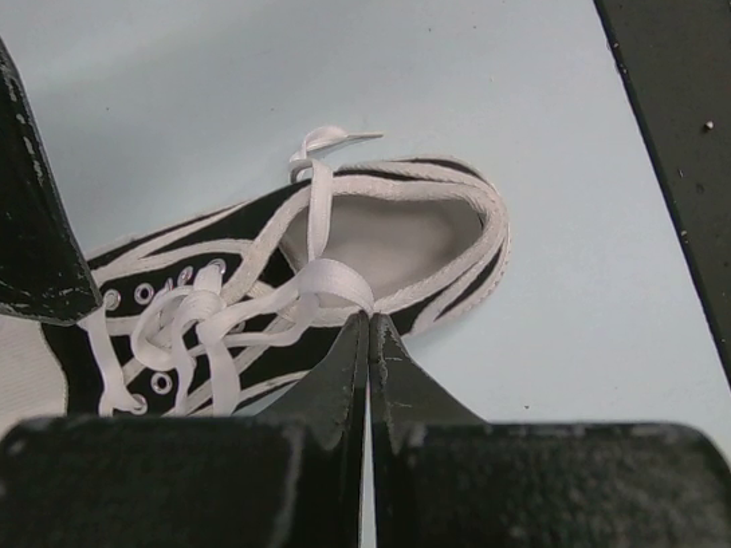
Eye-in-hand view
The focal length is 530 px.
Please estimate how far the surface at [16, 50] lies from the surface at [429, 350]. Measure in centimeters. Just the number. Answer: 25.9
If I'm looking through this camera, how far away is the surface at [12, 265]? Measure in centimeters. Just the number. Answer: 13.8
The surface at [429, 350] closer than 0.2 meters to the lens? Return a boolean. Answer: false
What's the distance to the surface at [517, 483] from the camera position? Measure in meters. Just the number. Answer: 0.032
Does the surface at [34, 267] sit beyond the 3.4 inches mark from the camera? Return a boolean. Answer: true
